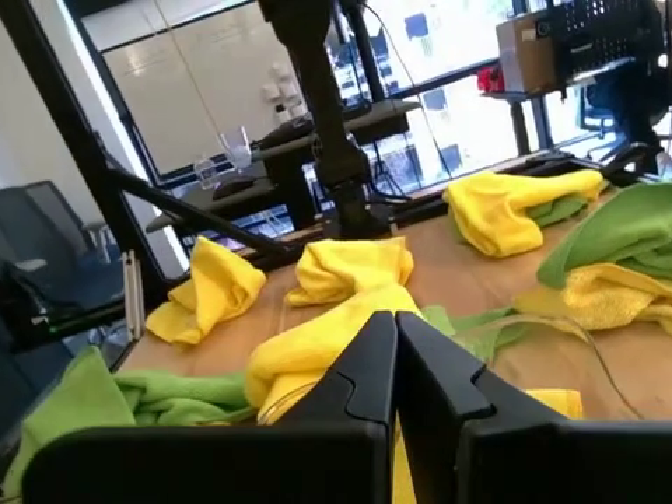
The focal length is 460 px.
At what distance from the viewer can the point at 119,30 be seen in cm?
324.8

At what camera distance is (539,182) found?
0.565m

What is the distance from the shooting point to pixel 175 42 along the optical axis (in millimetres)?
3254

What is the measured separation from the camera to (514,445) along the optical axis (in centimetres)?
4.5

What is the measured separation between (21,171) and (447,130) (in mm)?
2926

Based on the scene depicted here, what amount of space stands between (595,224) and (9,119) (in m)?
3.432

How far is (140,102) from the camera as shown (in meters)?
3.420

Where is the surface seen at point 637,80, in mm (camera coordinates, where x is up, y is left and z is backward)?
(951, -1673, -2437)

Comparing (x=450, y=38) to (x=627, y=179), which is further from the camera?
(x=450, y=38)

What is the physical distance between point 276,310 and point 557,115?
336.3 centimetres

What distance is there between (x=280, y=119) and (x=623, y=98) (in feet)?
7.465

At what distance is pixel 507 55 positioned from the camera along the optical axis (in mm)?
2411

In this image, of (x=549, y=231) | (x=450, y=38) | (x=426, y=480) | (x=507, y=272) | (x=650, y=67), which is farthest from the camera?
(x=450, y=38)

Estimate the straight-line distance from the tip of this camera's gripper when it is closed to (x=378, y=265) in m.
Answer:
0.469

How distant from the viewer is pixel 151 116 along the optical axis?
135.97 inches

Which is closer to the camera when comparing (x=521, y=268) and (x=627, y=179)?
(x=521, y=268)

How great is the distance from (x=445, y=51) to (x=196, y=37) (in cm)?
179.3

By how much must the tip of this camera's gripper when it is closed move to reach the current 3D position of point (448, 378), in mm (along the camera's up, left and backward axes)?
(-1, -3, 38)

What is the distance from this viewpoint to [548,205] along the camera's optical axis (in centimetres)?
56.7

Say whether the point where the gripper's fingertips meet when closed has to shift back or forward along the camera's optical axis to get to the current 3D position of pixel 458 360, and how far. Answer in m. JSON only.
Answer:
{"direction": "back", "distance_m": 0.031}

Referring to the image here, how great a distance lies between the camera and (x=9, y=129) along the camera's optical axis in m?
2.876

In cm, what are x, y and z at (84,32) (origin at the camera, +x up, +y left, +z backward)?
(154.1, 176.4, -324.6)

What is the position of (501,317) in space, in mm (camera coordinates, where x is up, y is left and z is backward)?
(-61, -155, -417)

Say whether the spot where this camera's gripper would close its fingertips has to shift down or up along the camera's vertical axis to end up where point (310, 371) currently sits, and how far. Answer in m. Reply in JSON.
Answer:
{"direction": "down", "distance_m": 0.073}

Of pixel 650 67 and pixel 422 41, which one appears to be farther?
pixel 422 41

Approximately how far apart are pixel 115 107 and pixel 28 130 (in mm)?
684

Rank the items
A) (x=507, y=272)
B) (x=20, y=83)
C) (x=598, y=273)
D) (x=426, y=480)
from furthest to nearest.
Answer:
1. (x=20, y=83)
2. (x=507, y=272)
3. (x=598, y=273)
4. (x=426, y=480)
